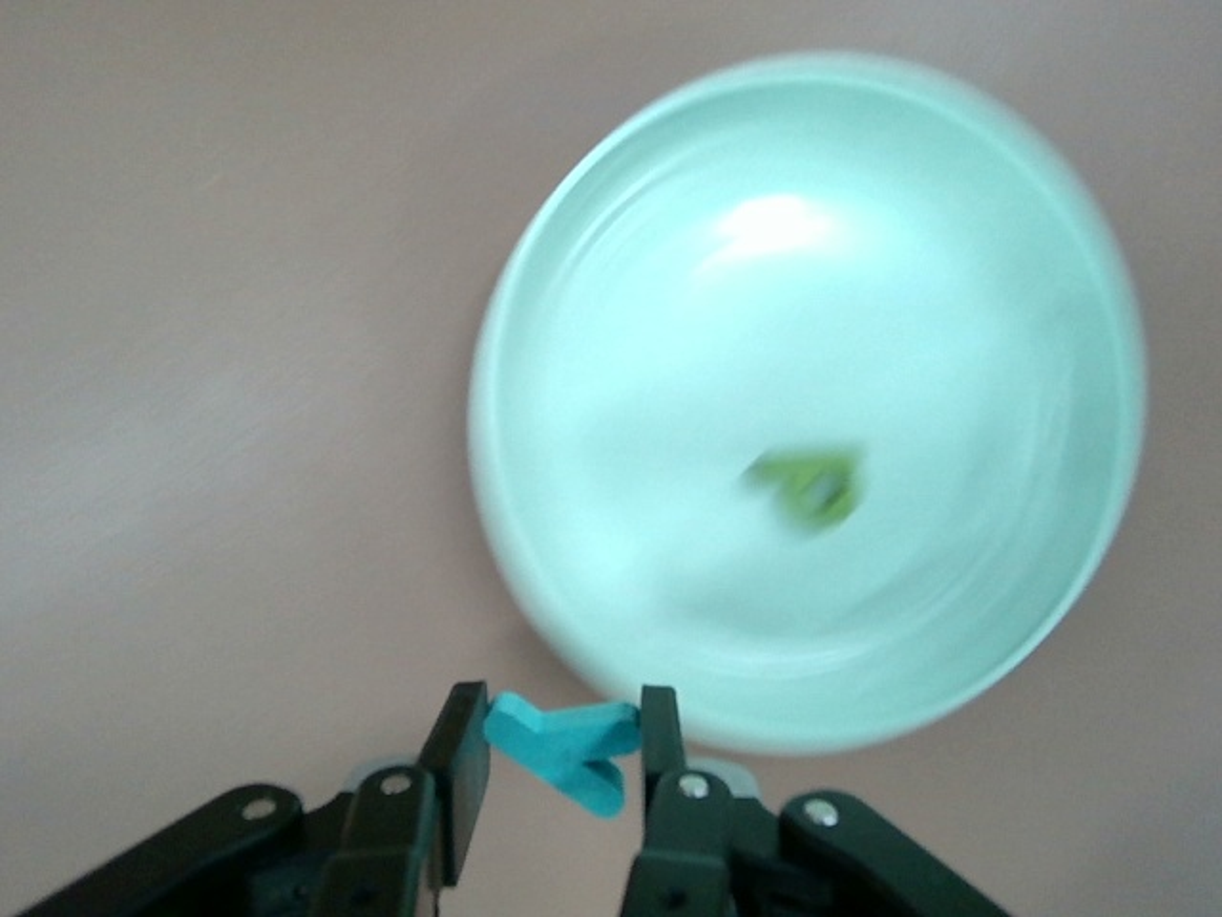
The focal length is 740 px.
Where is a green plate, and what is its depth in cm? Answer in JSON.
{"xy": [632, 287], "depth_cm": 22.3}
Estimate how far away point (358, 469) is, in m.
0.227
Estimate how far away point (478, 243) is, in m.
0.226
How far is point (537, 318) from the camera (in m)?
0.212
